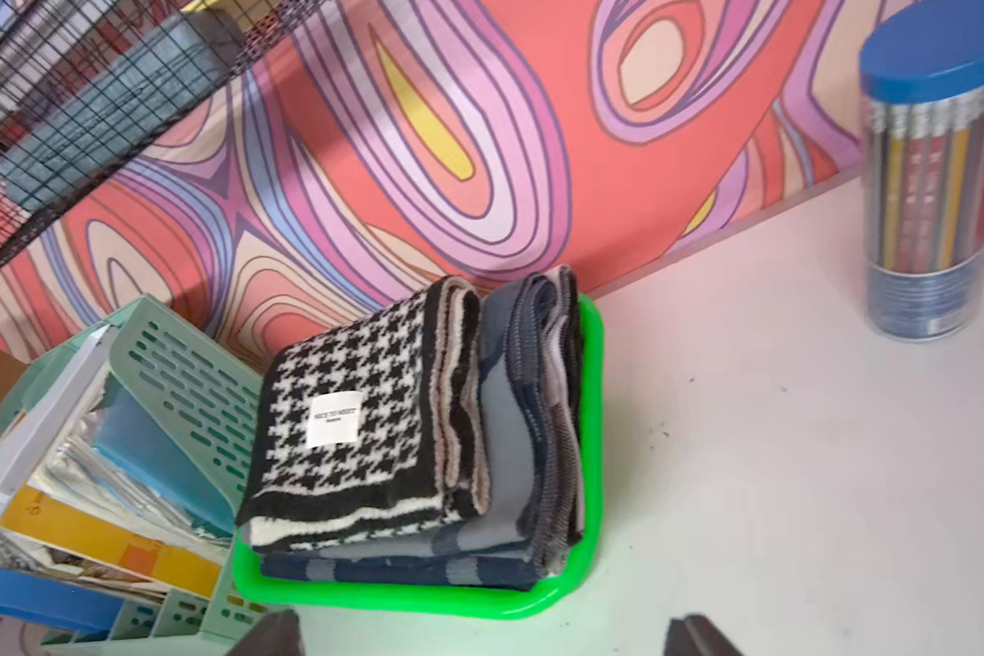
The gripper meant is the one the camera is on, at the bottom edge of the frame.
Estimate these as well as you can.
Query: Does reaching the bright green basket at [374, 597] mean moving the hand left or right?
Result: Left, I think.
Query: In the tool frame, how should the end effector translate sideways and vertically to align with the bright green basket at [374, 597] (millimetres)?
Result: The gripper should go 94mm to the left and 223mm down.
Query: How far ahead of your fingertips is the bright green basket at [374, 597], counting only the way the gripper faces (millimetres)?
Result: Still 195mm.
